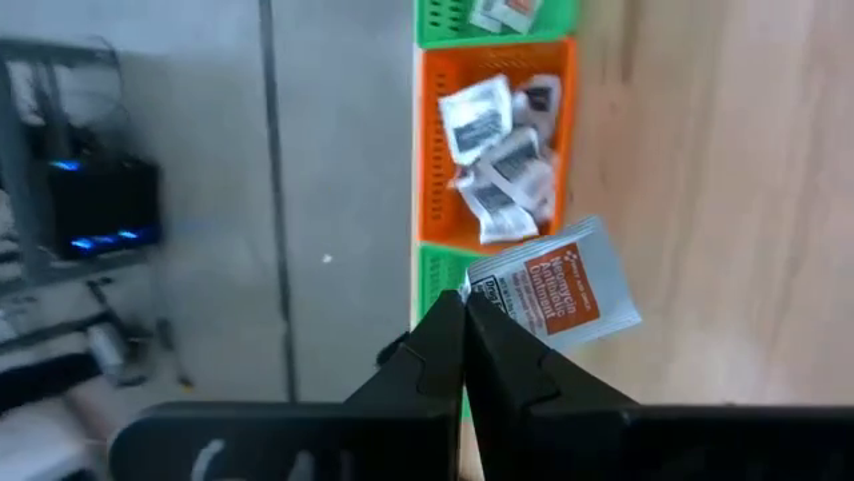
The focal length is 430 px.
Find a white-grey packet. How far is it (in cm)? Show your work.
Position in the image: (475, 108)
Opposite edges: (446, 134), (511, 109)
Span in pixels = √((511 − 446)² + (134 − 109)²) = 70 px
Physical span ≈ 4.8 cm
Distance from the camera = focal length × physical span ÷ span in pixels = 430 × 4.8 ÷ 70 = 29.5 cm
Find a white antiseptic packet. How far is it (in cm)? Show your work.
Position in the image: (553, 281)
Opposite edges: (527, 244), (567, 346)
Span in pixels = √((567 − 527)² + (346 − 244)²) = 110 px
Physical span ≈ 2.8 cm
Distance from the camera = focal length × physical span ÷ span in pixels = 430 × 2.8 ÷ 110 = 10.9 cm
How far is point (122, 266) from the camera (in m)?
2.51
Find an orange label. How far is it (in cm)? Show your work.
Position in the image: (567, 305)
Opposite edges: (549, 253), (574, 326)
Span in pixels = √((574 − 549)² + (326 − 253)²) = 77 px
Physical span ≈ 2.0 cm
Distance from the camera = focal length × physical span ÷ span in pixels = 430 × 2.0 ÷ 77 = 11.2 cm
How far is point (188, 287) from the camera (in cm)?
245.3
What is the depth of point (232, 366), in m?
2.38
